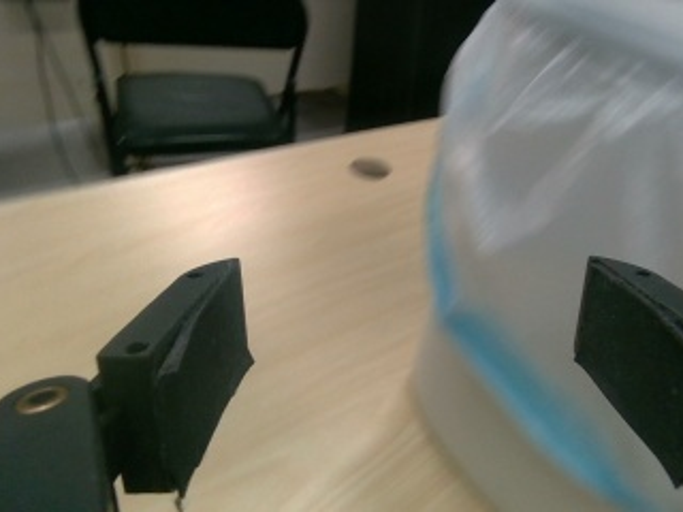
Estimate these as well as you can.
Question: Measure the bag located at <598, 161> to the point at <391, 158>, straight line. Report lengths in meters.
Answer: 0.462 m

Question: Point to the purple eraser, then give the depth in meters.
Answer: This image doesn't seem to have a purple eraser in it.

Question: For this image, determine the depth of the point at <5, 231>. Report lengths in meters.
Answer: 0.403 m

Question: Please report the distance between the lens and the point at <466, 400>. Report lengths in meters.
Answer: 0.254 m

